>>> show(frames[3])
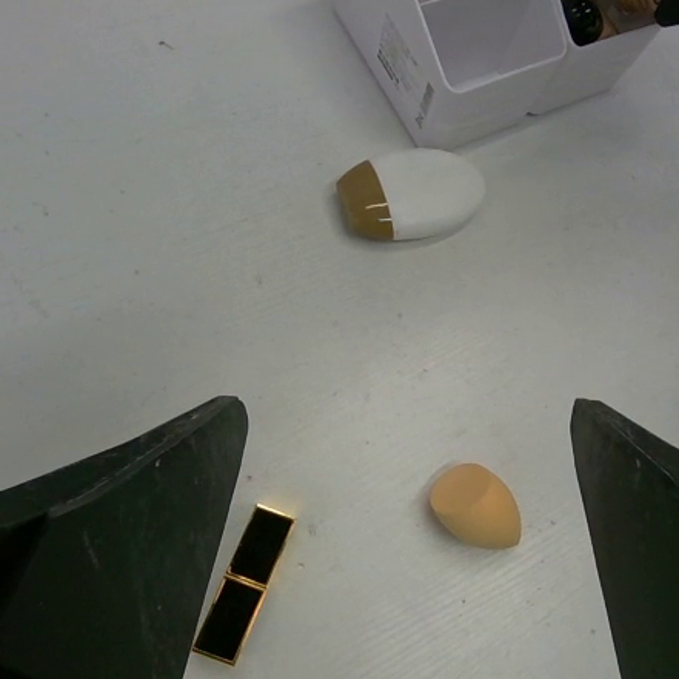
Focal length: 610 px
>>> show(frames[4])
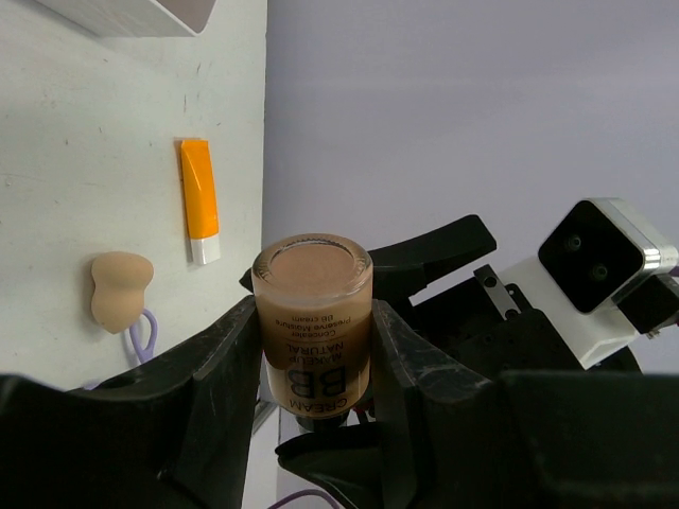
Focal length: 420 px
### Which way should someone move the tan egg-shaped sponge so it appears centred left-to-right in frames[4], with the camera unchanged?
right

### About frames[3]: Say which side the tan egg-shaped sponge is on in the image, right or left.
right

